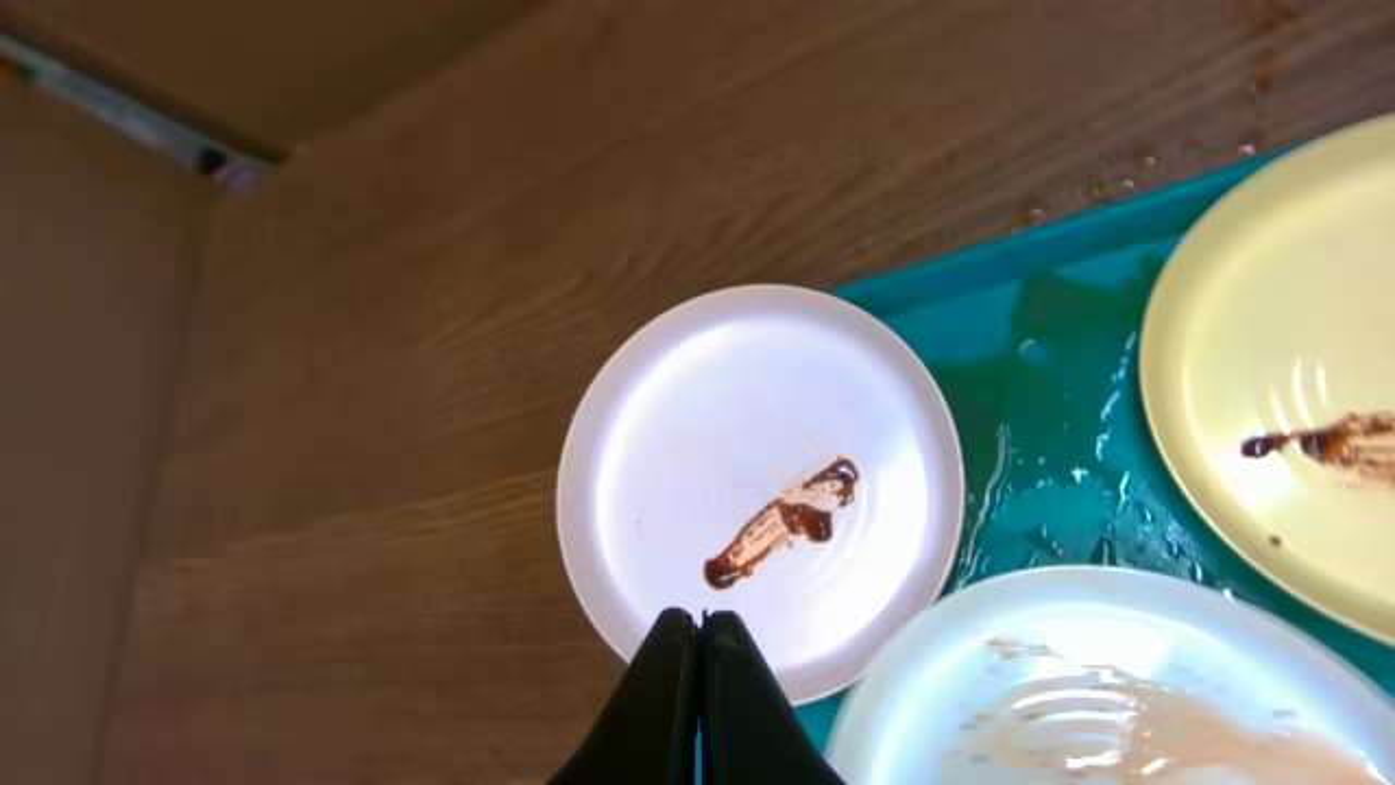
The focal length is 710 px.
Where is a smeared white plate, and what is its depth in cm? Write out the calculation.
Location: (759, 491)
Edges: (565, 437), (958, 535)
Span in pixels = sqrt((958 - 565)^2 + (535 - 437)^2) = 405 px
Real span ≈ 18.5 cm
Distance from the camera = focal length * real span / span in pixels = 710 * 18.5 / 405 = 32.4 cm
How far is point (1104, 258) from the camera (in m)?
0.297
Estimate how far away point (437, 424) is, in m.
0.465
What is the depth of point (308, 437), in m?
0.529
